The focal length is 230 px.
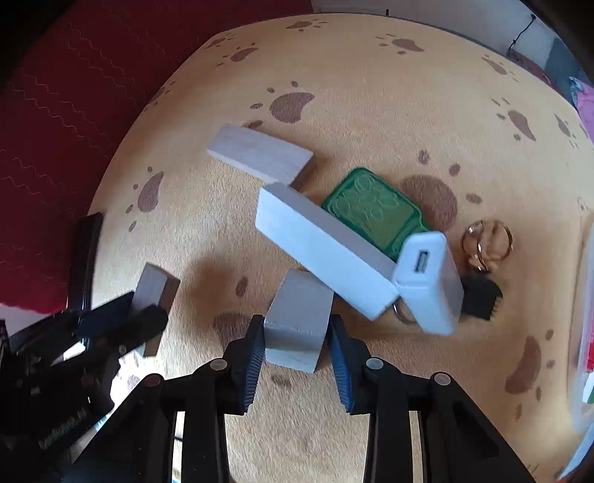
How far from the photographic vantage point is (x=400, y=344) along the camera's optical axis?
0.384ft

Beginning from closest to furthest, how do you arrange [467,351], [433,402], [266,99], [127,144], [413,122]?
[433,402] < [467,351] < [413,122] < [266,99] < [127,144]

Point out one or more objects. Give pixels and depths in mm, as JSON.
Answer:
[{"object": "white power bank", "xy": [430, 278], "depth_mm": 76}, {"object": "short pale wooden block", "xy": [299, 319], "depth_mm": 109}, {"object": "green case", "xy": [375, 211], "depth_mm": 116}, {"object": "black fob", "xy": [480, 297], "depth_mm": 96}, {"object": "long white block", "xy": [323, 252], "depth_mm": 113}]

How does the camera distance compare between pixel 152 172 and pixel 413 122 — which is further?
pixel 152 172

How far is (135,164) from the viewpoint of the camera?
0.206 metres

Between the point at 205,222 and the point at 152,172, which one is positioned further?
the point at 152,172

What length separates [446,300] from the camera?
0.079 m

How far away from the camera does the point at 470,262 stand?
108 mm

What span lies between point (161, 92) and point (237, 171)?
0.918ft

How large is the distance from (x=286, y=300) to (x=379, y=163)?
0.109 m

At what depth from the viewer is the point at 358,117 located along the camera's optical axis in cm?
15.1

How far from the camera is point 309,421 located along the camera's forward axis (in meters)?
0.119

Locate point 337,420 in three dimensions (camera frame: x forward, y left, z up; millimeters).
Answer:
(115, -24, -98)

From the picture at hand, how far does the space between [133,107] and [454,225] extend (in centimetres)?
44.1

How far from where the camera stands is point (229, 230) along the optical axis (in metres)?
0.154

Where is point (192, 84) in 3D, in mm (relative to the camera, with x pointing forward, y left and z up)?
(222, 148, 248)

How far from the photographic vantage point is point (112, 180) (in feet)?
0.708
